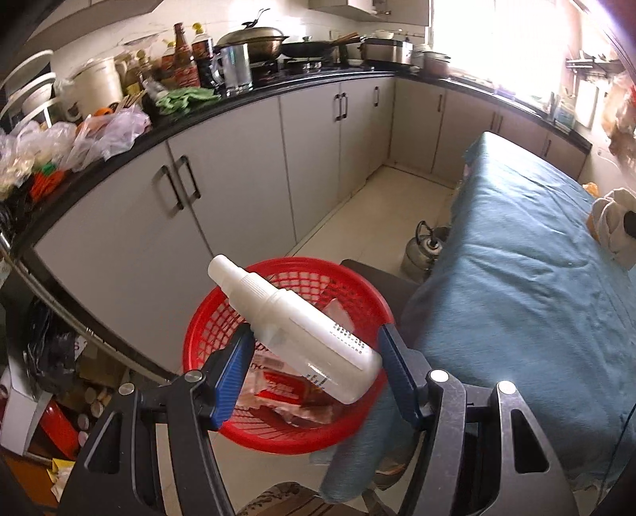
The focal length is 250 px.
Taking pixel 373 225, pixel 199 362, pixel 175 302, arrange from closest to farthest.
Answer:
1. pixel 199 362
2. pixel 175 302
3. pixel 373 225

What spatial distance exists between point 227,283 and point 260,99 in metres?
0.682

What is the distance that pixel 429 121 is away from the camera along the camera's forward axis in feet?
4.313

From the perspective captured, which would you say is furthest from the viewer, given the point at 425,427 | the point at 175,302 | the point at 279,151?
the point at 279,151

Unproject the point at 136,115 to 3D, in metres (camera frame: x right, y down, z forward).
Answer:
(-0.371, -0.307, 0.330)

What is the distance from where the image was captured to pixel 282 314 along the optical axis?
0.334 feet

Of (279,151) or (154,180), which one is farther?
(279,151)

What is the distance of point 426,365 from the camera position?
80mm

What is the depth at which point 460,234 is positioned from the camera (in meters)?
0.217

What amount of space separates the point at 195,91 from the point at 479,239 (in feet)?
2.408

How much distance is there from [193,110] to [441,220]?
3.612 feet

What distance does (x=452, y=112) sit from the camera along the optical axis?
1169 millimetres

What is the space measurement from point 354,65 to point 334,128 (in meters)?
0.772

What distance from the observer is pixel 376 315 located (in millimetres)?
236

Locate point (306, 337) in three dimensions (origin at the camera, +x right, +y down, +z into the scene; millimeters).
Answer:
(-4, 31, 99)

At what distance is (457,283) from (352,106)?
1137mm

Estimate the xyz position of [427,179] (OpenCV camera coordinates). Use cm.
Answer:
(83.9, -64.2, 163.6)

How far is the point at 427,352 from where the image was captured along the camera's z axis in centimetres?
13.5

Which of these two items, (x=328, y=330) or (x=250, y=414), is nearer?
(x=328, y=330)

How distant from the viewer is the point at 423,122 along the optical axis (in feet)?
4.421

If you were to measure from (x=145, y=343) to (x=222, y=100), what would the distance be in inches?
28.34

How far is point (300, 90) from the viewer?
0.684 meters

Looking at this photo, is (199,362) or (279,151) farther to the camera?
(279,151)
